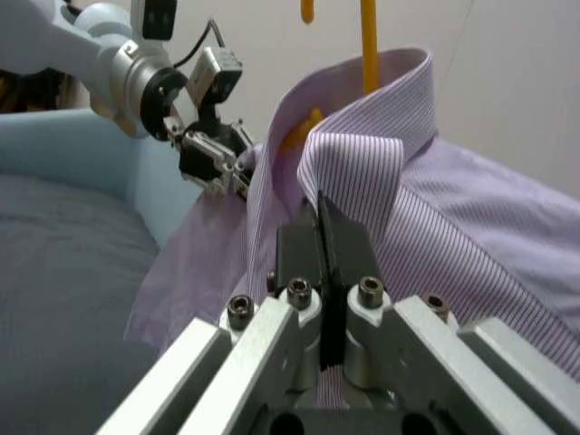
I want to know how far pixel 257,130 is from the camera. Give it in mm. Pixel 257,130 sits about 951 millimeters away.
Where along the depth axis is pixel 554,24, counting from the camera? Give it in mm. Estimated at 529 millimeters.
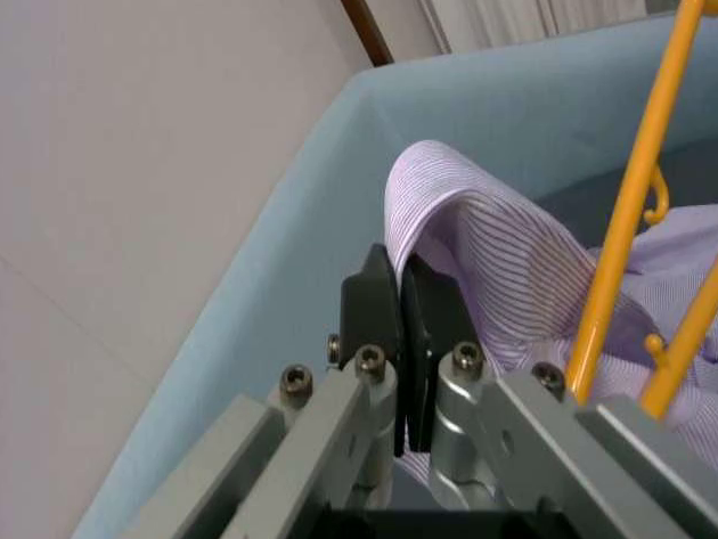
I want to know how far pixel 372,46 is from the camera. Give it in mm. Pixel 372,46 sits about 877 millimeters away.
Where along the depth axis is pixel 609,185, counting from the camera? Give it in mm. Estimated at 667 millimeters.
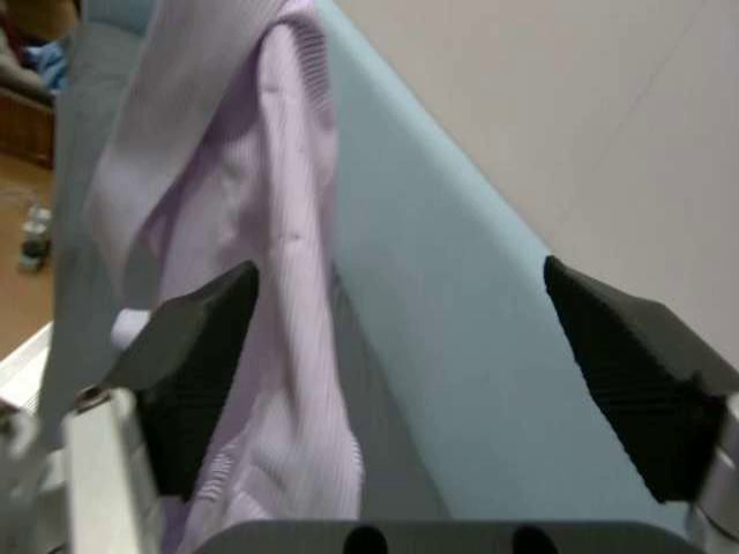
I want to know how far pixel 722,296 is from the camera. Give it in mm. Pixel 722,296 sits about 479 millimeters away.
Where along the depth axis is pixel 707,306, counting from the camera? Give it in mm. Estimated at 489 millimeters.
